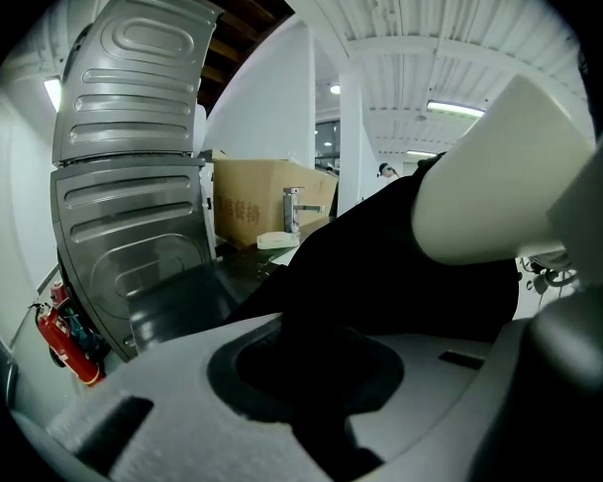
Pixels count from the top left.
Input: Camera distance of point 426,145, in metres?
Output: About 3.296 m.
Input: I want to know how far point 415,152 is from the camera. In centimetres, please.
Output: Roughly 389.5 cm from the viewpoint.
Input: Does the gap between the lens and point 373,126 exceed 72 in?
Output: Yes
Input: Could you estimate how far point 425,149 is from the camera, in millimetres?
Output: Maybe 3545 mm.
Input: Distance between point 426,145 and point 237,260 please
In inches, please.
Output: Somewhere around 226.3 in.
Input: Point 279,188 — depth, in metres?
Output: 0.567 m or so.
